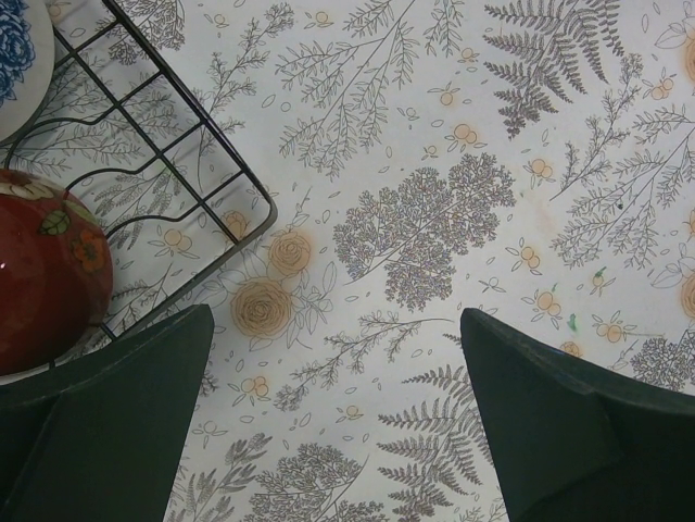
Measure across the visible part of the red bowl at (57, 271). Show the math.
Actual size ~ 9.1 cm
Opposite edges: (56, 185), (56, 357)
Size in the image = 357 - 185 = 172 px
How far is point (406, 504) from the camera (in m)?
0.297
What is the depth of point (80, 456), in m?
0.076
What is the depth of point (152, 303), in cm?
26.9
